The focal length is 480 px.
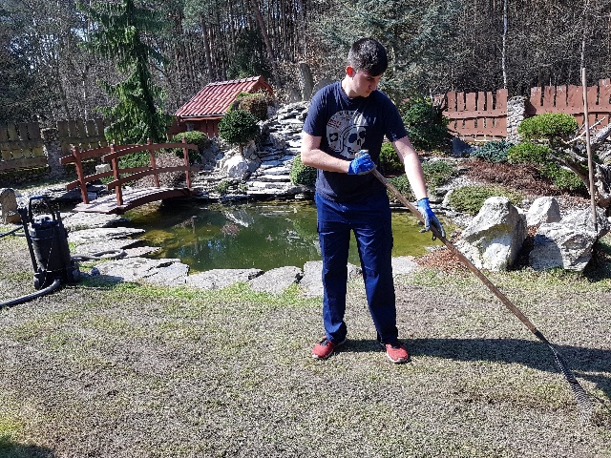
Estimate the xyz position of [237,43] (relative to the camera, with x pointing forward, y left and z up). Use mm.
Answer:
(22844, 3262, 8875)

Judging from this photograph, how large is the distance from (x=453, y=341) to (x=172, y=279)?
3.26 metres

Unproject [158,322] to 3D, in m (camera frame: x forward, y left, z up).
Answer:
(4.01, 1.23, -0.78)

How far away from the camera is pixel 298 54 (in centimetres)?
2180

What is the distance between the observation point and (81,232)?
7746mm

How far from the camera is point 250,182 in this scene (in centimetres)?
1185

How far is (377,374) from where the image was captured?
118 inches

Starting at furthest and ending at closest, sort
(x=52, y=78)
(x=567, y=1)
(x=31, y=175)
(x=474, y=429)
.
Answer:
(x=52, y=78), (x=567, y=1), (x=31, y=175), (x=474, y=429)

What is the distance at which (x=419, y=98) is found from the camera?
12906mm

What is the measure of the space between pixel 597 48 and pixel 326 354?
17542 mm

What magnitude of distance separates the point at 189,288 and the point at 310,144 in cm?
271

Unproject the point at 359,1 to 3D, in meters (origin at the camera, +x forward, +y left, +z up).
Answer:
(13.99, -1.58, 6.67)

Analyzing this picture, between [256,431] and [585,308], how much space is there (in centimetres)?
296

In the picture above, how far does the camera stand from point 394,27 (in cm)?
1367

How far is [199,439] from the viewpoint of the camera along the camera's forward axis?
2.46 meters

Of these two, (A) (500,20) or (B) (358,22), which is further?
(A) (500,20)

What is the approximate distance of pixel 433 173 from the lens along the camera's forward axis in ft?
33.0

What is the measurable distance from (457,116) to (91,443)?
47.0 feet

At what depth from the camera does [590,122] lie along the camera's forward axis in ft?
40.7

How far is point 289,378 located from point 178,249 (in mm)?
5151

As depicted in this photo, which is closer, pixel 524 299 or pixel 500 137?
pixel 524 299

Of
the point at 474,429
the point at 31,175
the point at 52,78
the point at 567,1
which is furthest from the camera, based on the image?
the point at 52,78

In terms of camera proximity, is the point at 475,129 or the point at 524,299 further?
the point at 475,129
